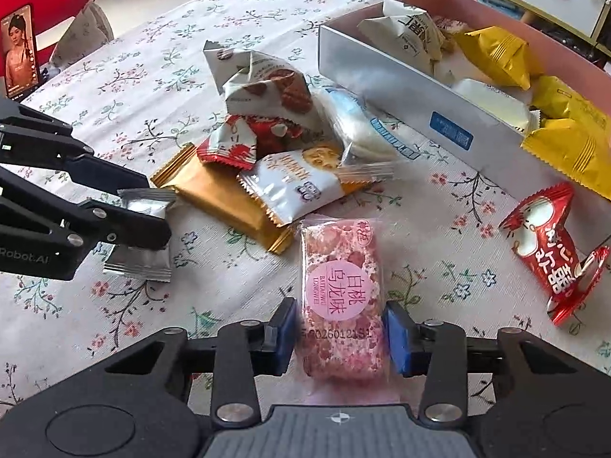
Question: If the robot finishes with the loose red candy packet at x=551, y=249 and moves on to the pink nougat packet at x=343, y=297, is its sideways motion in the image to the right or left?
Answer: left

Question: If you rotated the image a full 360 degrees, which side of the loose red candy packet at x=551, y=249 would the pink nougat packet at x=343, y=297 be on, right or left?
Answer: left

